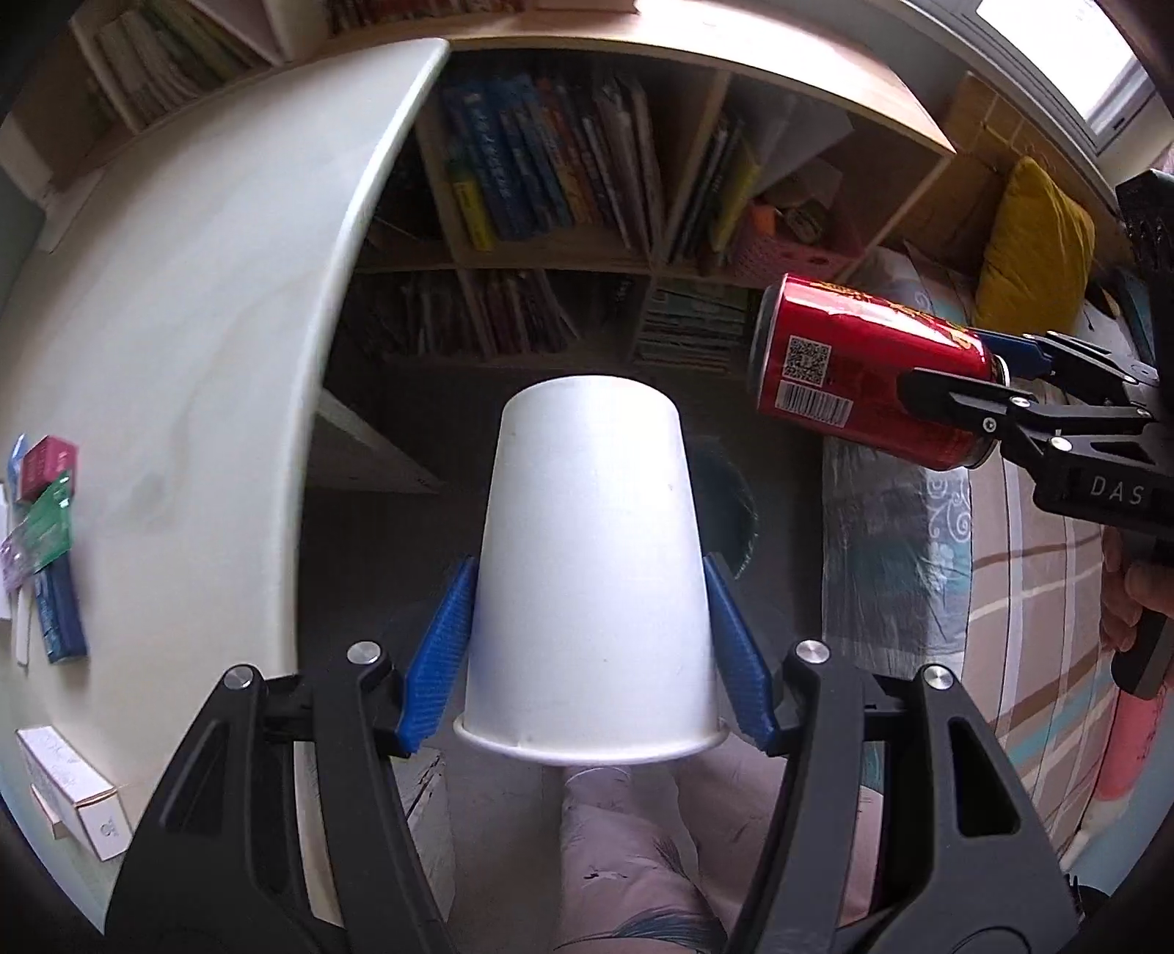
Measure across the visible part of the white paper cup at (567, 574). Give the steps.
Physical size ≈ 5.1 cm
Edge pixels: (477, 587), (702, 557)
Size in the image = √((702 − 477)² + (587 − 557)²) = 227 px
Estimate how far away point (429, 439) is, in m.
0.91
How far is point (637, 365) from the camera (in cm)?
96.6
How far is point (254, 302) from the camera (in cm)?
16.6
